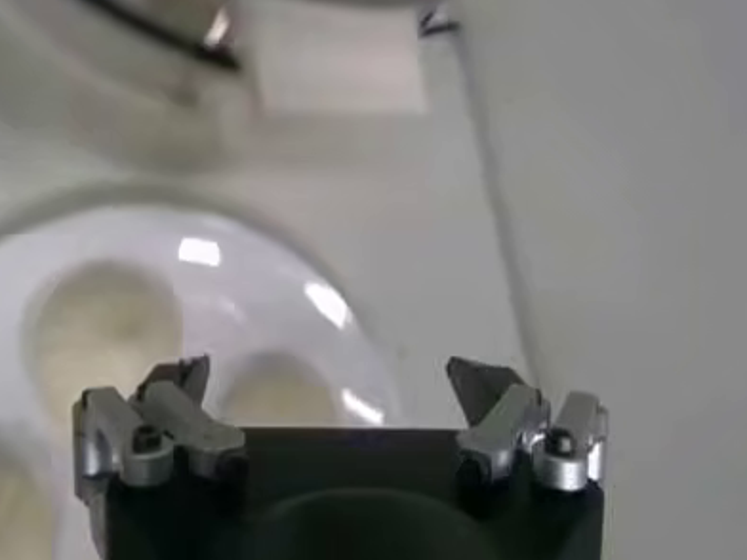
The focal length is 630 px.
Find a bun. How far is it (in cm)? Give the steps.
Location: (281, 393)
Opposite edges: (229, 389), (328, 389)
Size in the image = 328 − 229 = 99 px
Real size ≈ 6.3 cm
Distance from the camera = focal length × real size ÷ size in the image = 630 × 6.3 ÷ 99 = 40.1 cm
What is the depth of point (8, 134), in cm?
34.7
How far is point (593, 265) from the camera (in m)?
0.49
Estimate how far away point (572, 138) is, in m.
0.51
